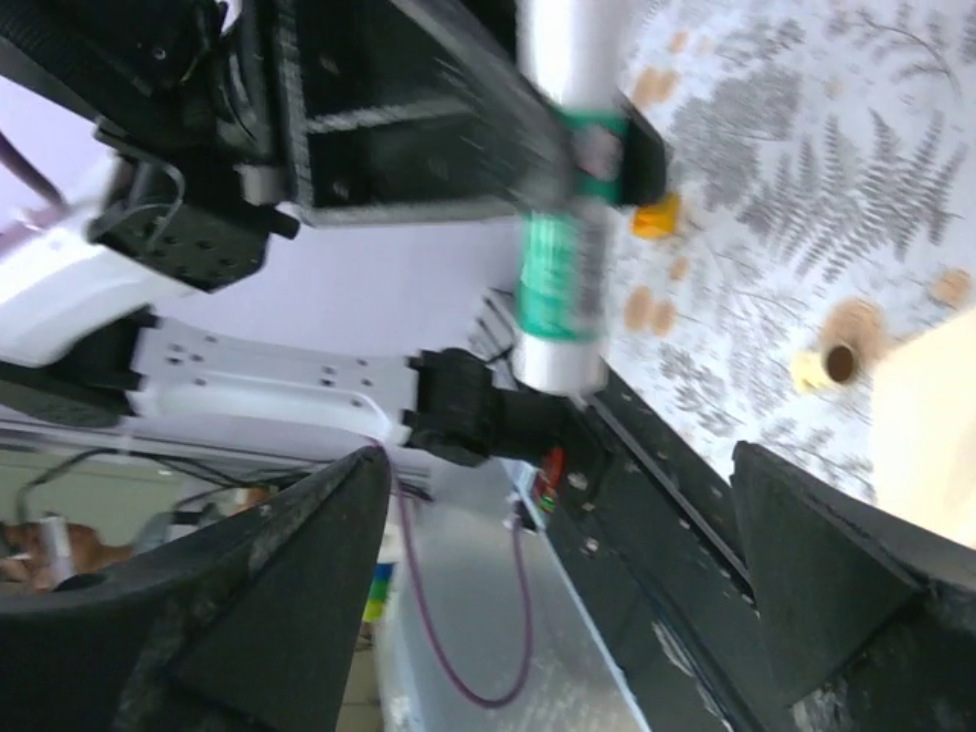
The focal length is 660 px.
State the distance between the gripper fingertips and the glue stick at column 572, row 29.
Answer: 86 millimeters
